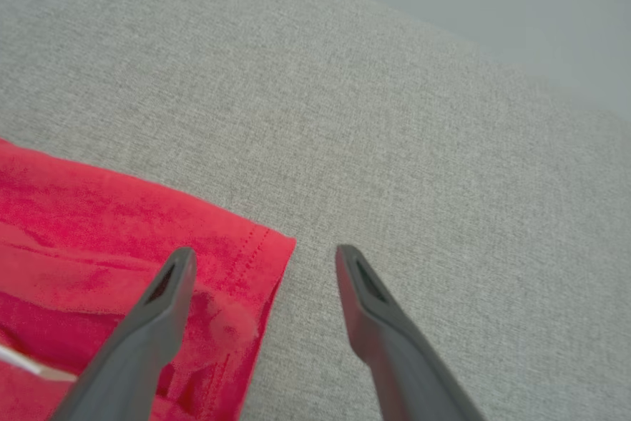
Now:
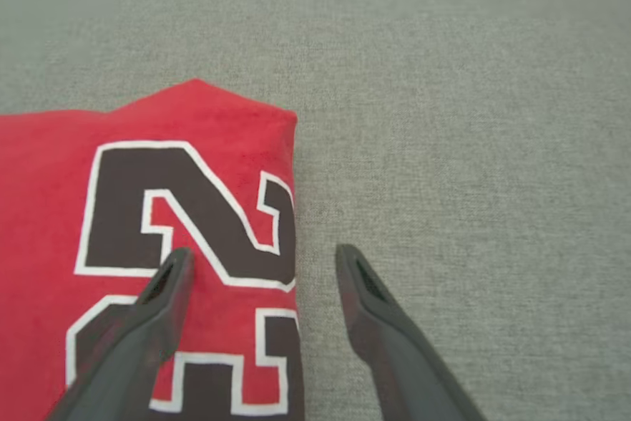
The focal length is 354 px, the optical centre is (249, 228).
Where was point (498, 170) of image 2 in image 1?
[418, 298]
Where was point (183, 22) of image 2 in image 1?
[197, 23]
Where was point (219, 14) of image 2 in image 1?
[237, 30]
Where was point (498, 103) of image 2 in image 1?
[446, 232]
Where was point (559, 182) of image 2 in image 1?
[462, 327]
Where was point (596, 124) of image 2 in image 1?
[516, 281]
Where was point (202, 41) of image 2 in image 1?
[209, 55]
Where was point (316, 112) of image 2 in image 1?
[287, 180]
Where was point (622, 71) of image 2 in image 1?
[560, 238]
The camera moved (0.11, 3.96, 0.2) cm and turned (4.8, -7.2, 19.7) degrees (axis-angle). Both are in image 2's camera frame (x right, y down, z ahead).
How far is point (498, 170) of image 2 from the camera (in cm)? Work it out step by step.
In image 1: (418, 298)
Lens distortion: small
Without the rotation = (418, 298) rotated by (-4.8, 7.2, -19.7) degrees = (499, 260)
Disparity in y = 260 − 170 = 90 px
Pixels from centre = 260 − 228 = 32 px
Depth = (focal length × move down − pixels from centre × move ahead) ÷ disparity = (354 × 3.96 − 32 × 0.2) ÷ 90 = (1401.84 − 6.4) ÷ 90 = 1395.44 ÷ 90 = 15.5 cm
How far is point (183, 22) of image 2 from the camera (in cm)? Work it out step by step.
In image 1: (197, 23)
Lens distortion: small
Without the rotation = (197, 23) rotated by (-4.8, 7.2, -19.7) degrees = (185, 84)
Disparity in y = 84 − 22 = 62 px
Pixels from centre = 84 − 228 = -144 px
Depth = (focal length × move down − pixels from centre × move ahead) ÷ disparity = (354 × 3.96 − (-144) × 0.2) ÷ 62 = (1401.84 − (-28.8)) ÷ 62 = 1430.64 ÷ 62 = 23.1 cm
